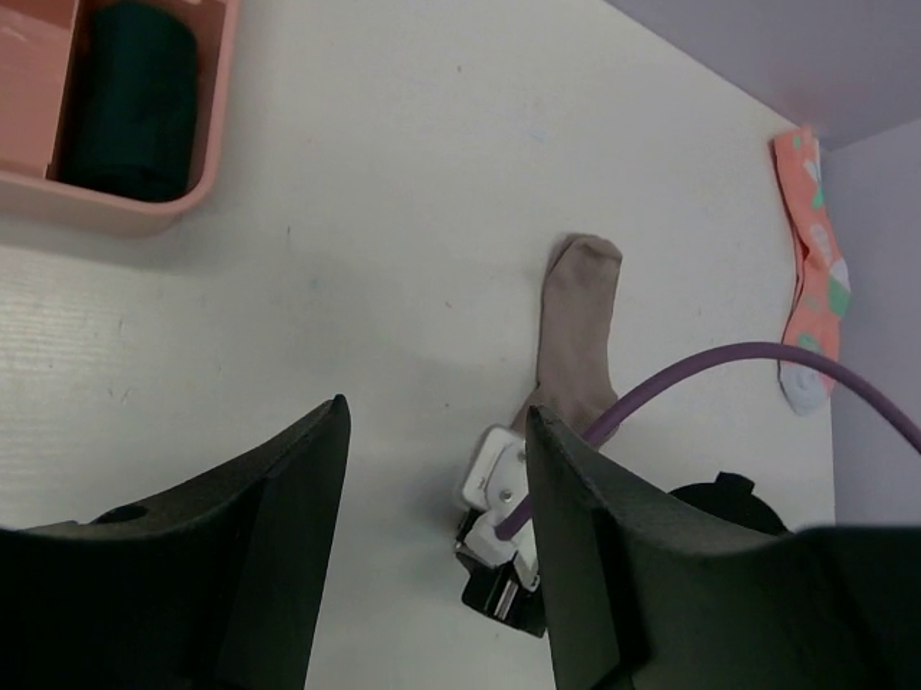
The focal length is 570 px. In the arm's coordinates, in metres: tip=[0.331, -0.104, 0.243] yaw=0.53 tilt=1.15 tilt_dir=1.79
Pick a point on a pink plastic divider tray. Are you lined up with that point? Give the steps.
Pink plastic divider tray: pixel (39, 29)
Spot straight below the gripper: (236, 430)
Offset right in the image ≈ -0.118 m
Offset up in the image ≈ 0.210 m
Image right, in the arm's axes = (cos(yaw), sin(yaw)) = (cos(0.53), sin(0.53)) = (0.863, 0.506)
Image up, in the arm's axes = (-sin(yaw), cos(yaw)) = (-0.506, 0.863)
Move = offset right × image right + offset up × image up = -0.118 × (0.863, 0.506) + 0.210 × (-0.506, 0.863) = (-0.208, 0.122) m
New position = tip + move = (0.331, -0.104) + (-0.208, 0.122) = (0.123, 0.018) m
Length of the move = √((-0.208)² + 0.122²) = 0.241 m
Lined up (within 0.02 m)? 0.241 ≥ 0.02, so no
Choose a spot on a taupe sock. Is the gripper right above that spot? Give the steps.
Taupe sock: pixel (583, 269)
Spot straight below the gripper: (236, 430)
Offset right in the image ≈ 0.284 m
Offset up in the image ≈ 0.148 m
Image right, in the arm's axes = (cos(yaw), sin(yaw)) = (cos(0.53), sin(0.53)) = (0.863, 0.506)
Image up, in the arm's axes = (-sin(yaw), cos(yaw)) = (-0.506, 0.863)
Move = offset right × image right + offset up × image up = 0.284 × (0.863, 0.506) + 0.148 × (-0.506, 0.863) = (0.170, 0.271) m
New position = tip + move = (0.331, -0.104) + (0.170, 0.271) = (0.501, 0.167) m
Length of the move = √(0.170² + 0.271²) = 0.320 m
Lined up (within 0.02 m)? 0.320 ≥ 0.02, so no
